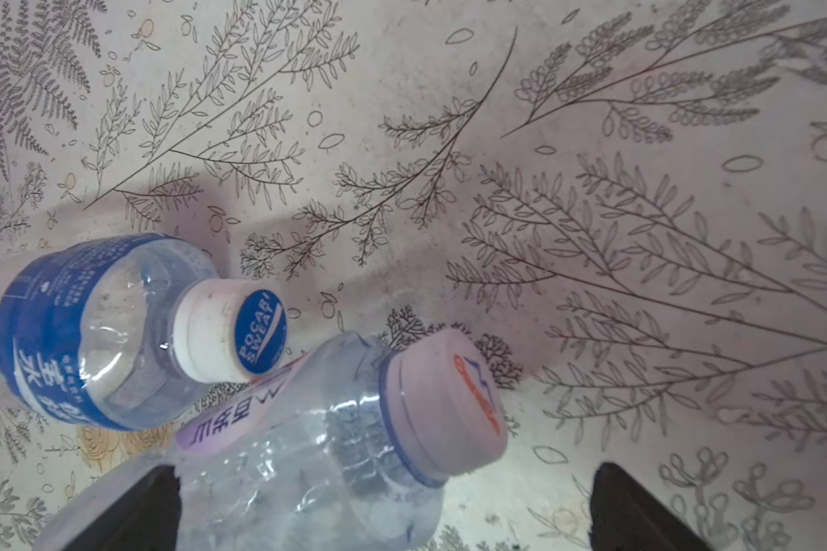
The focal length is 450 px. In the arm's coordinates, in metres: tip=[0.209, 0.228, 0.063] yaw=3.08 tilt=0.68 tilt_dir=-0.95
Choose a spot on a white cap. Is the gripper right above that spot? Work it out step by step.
White cap: pixel (232, 315)
Going straight down, the gripper lands at: (412, 471)
Offset right in the picture ≈ -0.057 m
Offset up in the picture ≈ 0.032 m
Picture right, in the arm's axes = (cos(yaw), sin(yaw)) = (cos(3.08), sin(3.08)) = (-0.998, 0.062)
Picture up, in the arm's axes = (-sin(yaw), cos(yaw)) = (-0.062, -0.998)
Move = offset right × picture right + offset up × picture up = -0.057 × (-0.998, 0.062) + 0.032 × (-0.062, -0.998) = (0.055, -0.035) m
Goal = tip + move = (0.209, 0.228) + (0.055, -0.035) = (0.264, 0.193) m
Distance to move = √(0.055² + (-0.035)²) = 0.065 m
Lined up (within 0.02 m)? 0.065 ≥ 0.02, so no
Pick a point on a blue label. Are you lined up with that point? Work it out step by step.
Blue label: pixel (46, 296)
Going straight down, the gripper lands at: (412, 471)
Offset right in the picture ≈ -0.115 m
Offset up in the picture ≈ 0.036 m
Picture right, in the arm's axes = (cos(yaw), sin(yaw)) = (cos(3.08), sin(3.08)) = (-0.998, 0.062)
Picture up, in the arm's axes = (-sin(yaw), cos(yaw)) = (-0.062, -0.998)
Move = offset right × picture right + offset up × picture up = -0.115 × (-0.998, 0.062) + 0.036 × (-0.062, -0.998) = (0.113, -0.043) m
Goal = tip + move = (0.209, 0.228) + (0.113, -0.043) = (0.322, 0.185) m
Distance to move = √(0.113² + (-0.043)²) = 0.121 m
Lined up (within 0.02 m)? 0.121 ≥ 0.02, so no
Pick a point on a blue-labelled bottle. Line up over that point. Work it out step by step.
Blue-labelled bottle: pixel (99, 332)
Going straight down, the gripper lands at: (412, 471)
Offset right in the picture ≈ -0.094 m
Offset up in the picture ≈ 0.026 m
Picture right, in the arm's axes = (cos(yaw), sin(yaw)) = (cos(3.08), sin(3.08)) = (-0.998, 0.062)
Picture up, in the arm's axes = (-sin(yaw), cos(yaw)) = (-0.062, -0.998)
Move = offset right × picture right + offset up × picture up = -0.094 × (-0.998, 0.062) + 0.026 × (-0.062, -0.998) = (0.092, -0.032) m
Goal = tip + move = (0.209, 0.228) + (0.092, -0.032) = (0.301, 0.196) m
Distance to move = √(0.092² + (-0.032)²) = 0.097 m
Lined up before moving (within 0.02 m)? 0.097 ≥ 0.02, so no
